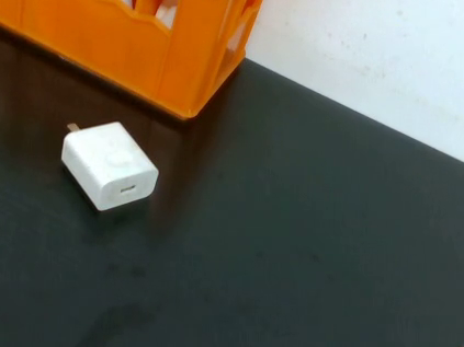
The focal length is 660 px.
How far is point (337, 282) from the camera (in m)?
0.49
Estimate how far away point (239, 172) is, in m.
0.54
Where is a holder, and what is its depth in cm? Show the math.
Pixel: (106, 31)
Endpoints: (7, 29), (251, 29)
Size in pixels = 251 - 7 = 244 px
Actual size: about 21.0 cm
Depth = focal length * actual size / size in pixels = 660 * 21.0 / 244 = 56.8 cm
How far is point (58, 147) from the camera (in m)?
0.49
